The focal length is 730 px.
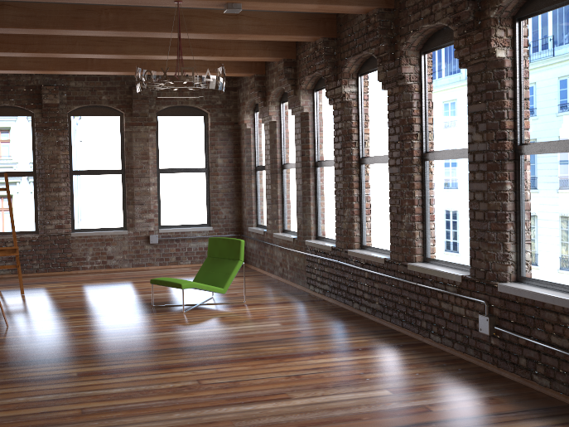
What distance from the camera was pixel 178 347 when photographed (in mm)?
6702

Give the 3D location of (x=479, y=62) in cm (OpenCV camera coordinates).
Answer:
(153, -118, 580)

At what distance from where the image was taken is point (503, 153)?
18.5ft

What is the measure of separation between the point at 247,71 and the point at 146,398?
272 inches

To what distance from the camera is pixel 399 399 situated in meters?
5.07

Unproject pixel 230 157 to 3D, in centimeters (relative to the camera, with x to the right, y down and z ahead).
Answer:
(-96, -101, 1307)

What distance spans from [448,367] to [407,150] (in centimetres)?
218

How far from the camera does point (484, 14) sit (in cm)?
563

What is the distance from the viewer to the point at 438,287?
6533 millimetres

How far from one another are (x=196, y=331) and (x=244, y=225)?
18.4 feet

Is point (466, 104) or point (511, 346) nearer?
point (511, 346)

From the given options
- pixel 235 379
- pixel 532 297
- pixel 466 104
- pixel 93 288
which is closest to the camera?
pixel 532 297

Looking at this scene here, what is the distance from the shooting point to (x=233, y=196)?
43.0 feet

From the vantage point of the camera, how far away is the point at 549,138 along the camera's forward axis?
210 inches

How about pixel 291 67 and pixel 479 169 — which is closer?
pixel 479 169

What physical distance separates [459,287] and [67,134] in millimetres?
8151

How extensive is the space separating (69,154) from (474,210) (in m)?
8.30

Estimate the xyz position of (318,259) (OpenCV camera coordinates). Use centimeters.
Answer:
(43, 59, 941)

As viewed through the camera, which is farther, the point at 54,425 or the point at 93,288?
the point at 93,288

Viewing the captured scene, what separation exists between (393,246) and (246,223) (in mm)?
5765

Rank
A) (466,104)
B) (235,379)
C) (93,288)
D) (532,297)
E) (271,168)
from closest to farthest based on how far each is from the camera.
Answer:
(532,297) → (235,379) → (466,104) → (93,288) → (271,168)

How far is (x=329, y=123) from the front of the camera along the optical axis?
9.40m

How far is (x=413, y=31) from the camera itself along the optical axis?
22.0ft
